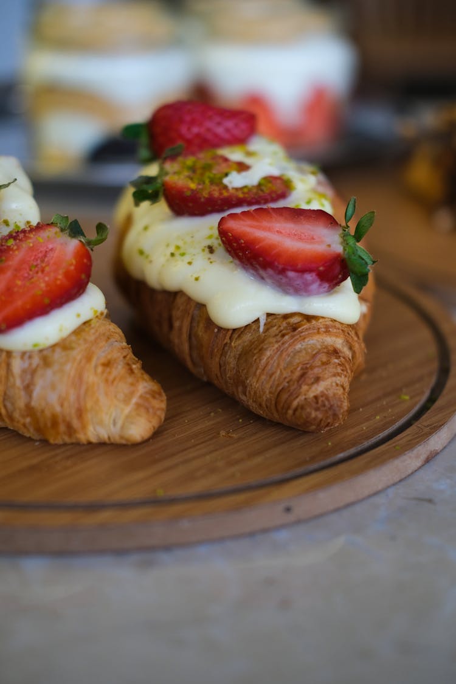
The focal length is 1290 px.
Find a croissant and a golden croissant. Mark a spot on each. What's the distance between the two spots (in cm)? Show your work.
Croissant: pixel (221, 252), depth ≈ 39.8 cm
Golden croissant: pixel (257, 356), depth ≈ 38.3 cm
Difference across the image ≈ 3.4 cm
Depth difference = 39.8 − 38.3 = 1.5 cm
Straight-line distance = √(difference across the image² + depth difference²) = √(3.4² + 1.5²) = 3.7 cm
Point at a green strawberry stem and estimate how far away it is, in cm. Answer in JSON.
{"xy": [355, 249], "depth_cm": 37.2}
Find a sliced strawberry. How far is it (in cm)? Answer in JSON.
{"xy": [287, 247], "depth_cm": 37.5}
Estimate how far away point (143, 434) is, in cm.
36.9
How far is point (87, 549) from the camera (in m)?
0.339
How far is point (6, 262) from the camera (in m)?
0.367
